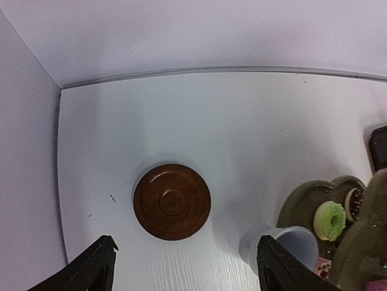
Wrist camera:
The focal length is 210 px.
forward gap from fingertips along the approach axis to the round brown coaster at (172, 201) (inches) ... 6.3
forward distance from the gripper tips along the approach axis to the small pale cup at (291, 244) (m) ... 0.084
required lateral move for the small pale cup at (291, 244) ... right
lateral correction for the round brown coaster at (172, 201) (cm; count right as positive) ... -2.1
